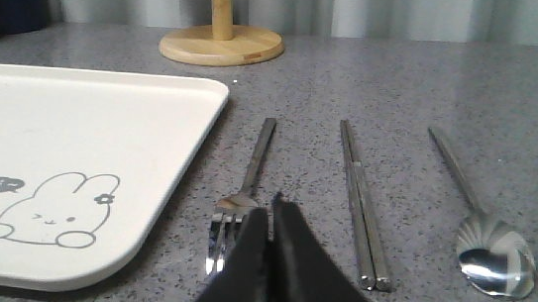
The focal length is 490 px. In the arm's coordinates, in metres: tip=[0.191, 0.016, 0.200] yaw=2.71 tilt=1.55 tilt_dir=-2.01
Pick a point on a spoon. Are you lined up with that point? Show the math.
Spoon: pixel (496, 260)
Where the gripper would land if lowered straight down: below the picture
Offset right in the picture ≈ 0.109 m
Offset up in the picture ≈ 0.099 m
Picture right, in the arm's axes = (cos(yaw), sin(yaw)) = (cos(2.71), sin(2.71)) = (-0.908, 0.418)
Picture up, in the arm's axes = (-sin(yaw), cos(yaw)) = (-0.418, -0.908)
Move = offset right × picture right + offset up × picture up = 0.109 × (-0.908, 0.418) + 0.099 × (-0.418, -0.908) = (-0.140, -0.044) m
Target = tip + move = (0.191, 0.016) + (-0.140, -0.044) = (0.051, -0.028) m
Distance to move = √((-0.140)² + (-0.044)²) = 0.147 m
Lined up (within 0.02 m)? 0.147 ≥ 0.02, so no
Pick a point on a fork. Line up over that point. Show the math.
Fork: pixel (232, 208)
Where the gripper would land if lowered straight down: below the picture
Offset right in the picture ≈ -0.021 m
Offset up in the picture ≈ 0.126 m
Picture right, in the arm's axes = (cos(yaw), sin(yaw)) = (cos(2.71), sin(2.71)) = (-0.908, 0.418)
Picture up, in the arm's axes = (-sin(yaw), cos(yaw)) = (-0.418, -0.908)
Move = offset right × picture right + offset up × picture up = -0.021 × (-0.908, 0.418) + 0.126 × (-0.418, -0.908) = (-0.034, -0.123) m
Target = tip + move = (0.191, 0.016) + (-0.034, -0.123) = (0.157, -0.107) m
Distance to move = √((-0.034)² + (-0.123)²) = 0.128 m
Lined up before moving (within 0.02 m)? 0.128 ≥ 0.02, so no
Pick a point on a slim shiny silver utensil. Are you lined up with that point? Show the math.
Slim shiny silver utensil: pixel (371, 257)
Where the gripper would land if lowered straight down: below the picture
Offset right in the picture ≈ 0.050 m
Offset up in the picture ≈ 0.104 m
Picture right, in the arm's axes = (cos(yaw), sin(yaw)) = (cos(2.71), sin(2.71)) = (-0.908, 0.418)
Picture up, in the arm's axes = (-sin(yaw), cos(yaw)) = (-0.418, -0.908)
Move = offset right × picture right + offset up × picture up = 0.050 × (-0.908, 0.418) + 0.104 × (-0.418, -0.908) = (-0.089, -0.074) m
Target = tip + move = (0.191, 0.016) + (-0.089, -0.074) = (0.102, -0.058) m
Distance to move = √((-0.089)² + (-0.074)²) = 0.116 m
Lined up (within 0.02 m)? 0.116 ≥ 0.02, so no
